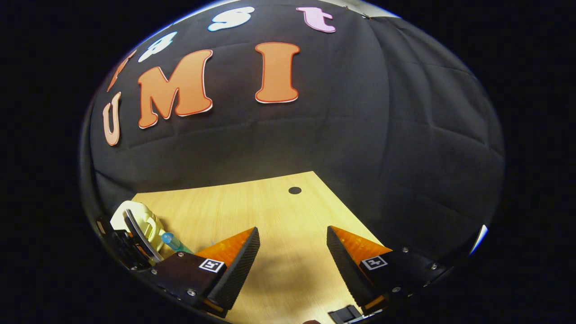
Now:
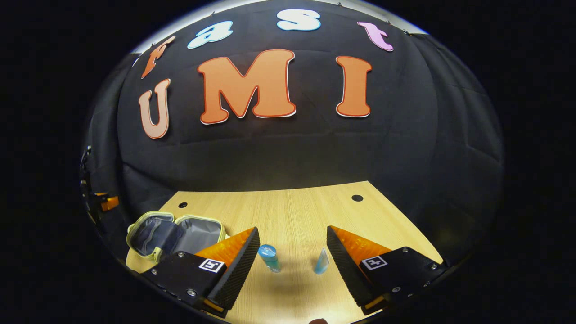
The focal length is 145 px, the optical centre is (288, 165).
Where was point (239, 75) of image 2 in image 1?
[165, 80]
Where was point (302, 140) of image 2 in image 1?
[224, 133]
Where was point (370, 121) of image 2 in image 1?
[300, 106]
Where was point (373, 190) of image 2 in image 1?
[315, 181]
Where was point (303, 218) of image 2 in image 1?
[229, 213]
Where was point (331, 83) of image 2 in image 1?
[250, 71]
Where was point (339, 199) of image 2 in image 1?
[274, 192]
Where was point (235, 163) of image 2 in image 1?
[170, 162]
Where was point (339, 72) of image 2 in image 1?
[258, 59]
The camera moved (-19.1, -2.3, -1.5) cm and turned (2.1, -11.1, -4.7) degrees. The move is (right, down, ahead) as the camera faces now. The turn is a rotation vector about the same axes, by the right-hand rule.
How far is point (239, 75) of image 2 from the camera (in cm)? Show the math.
In image 1: (165, 80)
Lens distortion: too large to triangulate
Depth ≈ 40.7 cm
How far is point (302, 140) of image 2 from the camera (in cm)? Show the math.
In image 1: (224, 133)
Lens distortion: too large to triangulate
Depth ≈ 57.3 cm
